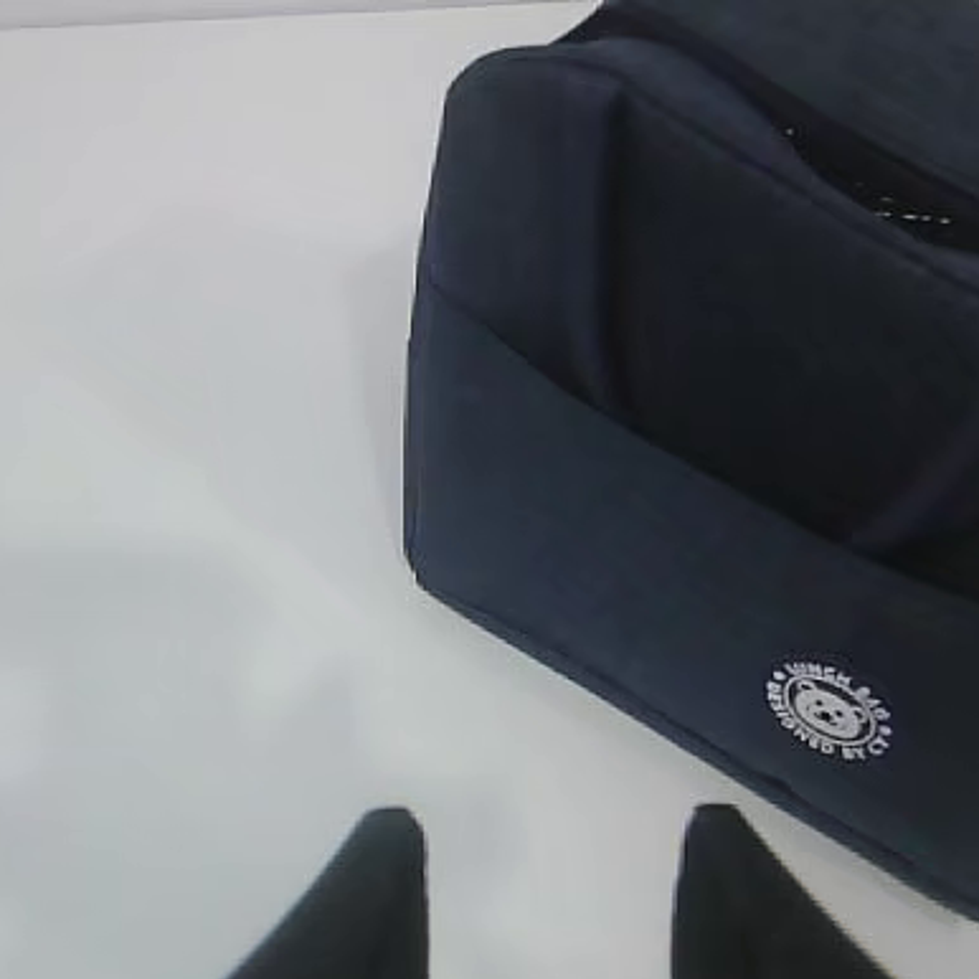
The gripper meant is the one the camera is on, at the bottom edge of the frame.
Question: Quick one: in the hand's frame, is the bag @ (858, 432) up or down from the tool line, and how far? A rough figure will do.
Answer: Target offset 3 cm up.

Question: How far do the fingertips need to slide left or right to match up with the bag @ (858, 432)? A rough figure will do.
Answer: Maybe 4 cm right.

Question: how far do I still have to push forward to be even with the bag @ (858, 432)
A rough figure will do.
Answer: Around 7 cm to go.

